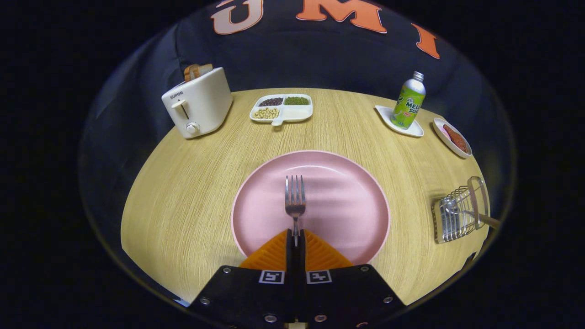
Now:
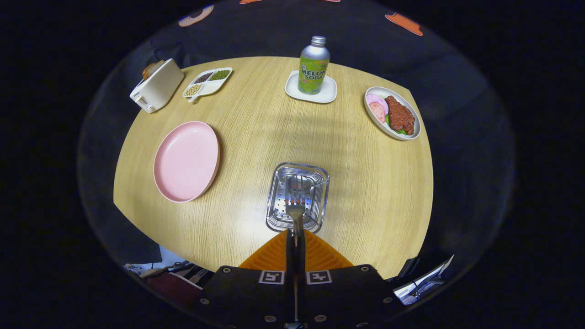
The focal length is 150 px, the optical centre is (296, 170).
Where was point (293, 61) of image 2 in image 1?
[362, 97]
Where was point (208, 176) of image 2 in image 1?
[366, 230]
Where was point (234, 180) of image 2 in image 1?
[396, 227]
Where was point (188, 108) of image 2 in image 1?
[268, 136]
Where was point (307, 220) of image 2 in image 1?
[452, 238]
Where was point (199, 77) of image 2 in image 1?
[263, 101]
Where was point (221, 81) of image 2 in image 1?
[306, 107]
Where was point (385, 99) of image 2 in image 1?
[443, 128]
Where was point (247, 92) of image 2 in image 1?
[349, 123]
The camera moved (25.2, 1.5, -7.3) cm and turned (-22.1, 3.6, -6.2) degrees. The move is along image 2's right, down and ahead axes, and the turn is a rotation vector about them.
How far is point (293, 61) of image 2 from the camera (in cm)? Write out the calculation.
Same point in image 1: (362, 97)
Lens distortion: too large to triangulate
Depth ~ 37.1 cm
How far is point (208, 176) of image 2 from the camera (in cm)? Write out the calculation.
Same point in image 1: (366, 230)
Lens distortion: too large to triangulate
Depth ~ 26.7 cm
